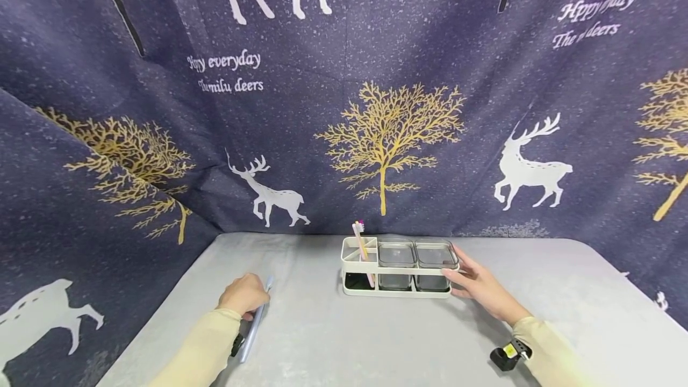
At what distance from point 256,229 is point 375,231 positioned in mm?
327

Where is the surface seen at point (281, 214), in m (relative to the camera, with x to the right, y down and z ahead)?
(-0.164, 0.059, 0.644)

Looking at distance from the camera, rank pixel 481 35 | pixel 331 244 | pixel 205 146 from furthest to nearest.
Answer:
pixel 331 244 > pixel 205 146 > pixel 481 35

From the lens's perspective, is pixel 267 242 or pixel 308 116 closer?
pixel 308 116

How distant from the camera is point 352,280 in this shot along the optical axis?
55.6 cm

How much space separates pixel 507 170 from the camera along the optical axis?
56.1 cm

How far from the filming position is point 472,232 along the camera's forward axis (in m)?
0.673

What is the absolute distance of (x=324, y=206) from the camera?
0.598 meters

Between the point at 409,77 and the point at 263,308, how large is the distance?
55.1 centimetres

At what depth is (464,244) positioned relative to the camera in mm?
650

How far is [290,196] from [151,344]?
1.323 feet

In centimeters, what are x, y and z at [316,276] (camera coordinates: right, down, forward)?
(-6.8, 21.4, 58.5)

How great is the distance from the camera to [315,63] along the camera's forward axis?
38.1cm

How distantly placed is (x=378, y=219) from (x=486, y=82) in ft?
1.317

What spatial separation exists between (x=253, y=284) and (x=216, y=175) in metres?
0.305

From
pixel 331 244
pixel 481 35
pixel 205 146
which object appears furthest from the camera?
pixel 331 244

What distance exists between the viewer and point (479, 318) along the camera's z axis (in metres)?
0.482

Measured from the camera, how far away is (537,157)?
21.00 inches

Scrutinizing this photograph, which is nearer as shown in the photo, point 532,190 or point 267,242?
point 532,190

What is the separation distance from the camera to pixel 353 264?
0.485 meters

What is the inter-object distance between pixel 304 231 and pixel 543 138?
59.8 centimetres

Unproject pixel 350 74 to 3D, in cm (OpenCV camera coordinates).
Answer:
(0.7, -20.7, 39.1)

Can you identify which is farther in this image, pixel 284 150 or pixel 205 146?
pixel 205 146
